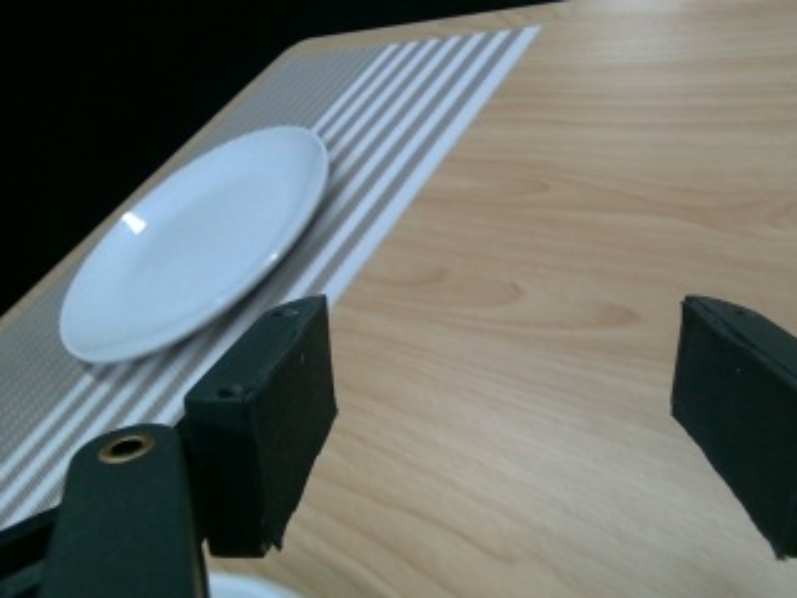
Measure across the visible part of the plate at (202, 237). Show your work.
Actual size ≈ 19.7 cm
Edge pixels: (68, 350), (321, 140)
Size in the image = √((321 − 68)² + (350 − 140)²) = 329 px
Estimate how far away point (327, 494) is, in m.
0.20
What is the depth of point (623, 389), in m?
0.18
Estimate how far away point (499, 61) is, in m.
0.37
